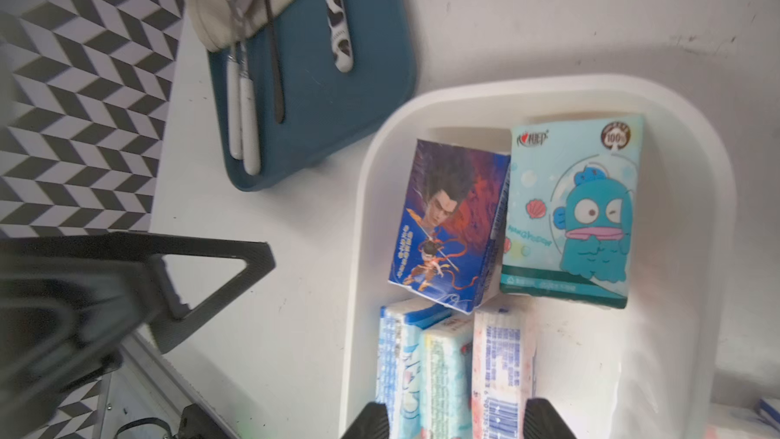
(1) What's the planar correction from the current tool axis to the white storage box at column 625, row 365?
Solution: Right by 10.5 cm and down by 4.3 cm
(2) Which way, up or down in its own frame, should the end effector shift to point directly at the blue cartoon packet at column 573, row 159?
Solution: Up
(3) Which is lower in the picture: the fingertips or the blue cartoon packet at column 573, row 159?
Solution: The fingertips
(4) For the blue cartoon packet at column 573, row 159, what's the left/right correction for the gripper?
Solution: Right by 5.5 cm
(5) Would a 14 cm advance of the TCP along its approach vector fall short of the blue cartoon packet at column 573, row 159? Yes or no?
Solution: No
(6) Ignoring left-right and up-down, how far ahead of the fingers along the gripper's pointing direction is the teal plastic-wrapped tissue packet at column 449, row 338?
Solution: Roughly 5.0 cm
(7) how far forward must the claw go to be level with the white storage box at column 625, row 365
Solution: Roughly 5.6 cm
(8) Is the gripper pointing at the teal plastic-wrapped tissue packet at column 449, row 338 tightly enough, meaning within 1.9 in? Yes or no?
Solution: Yes
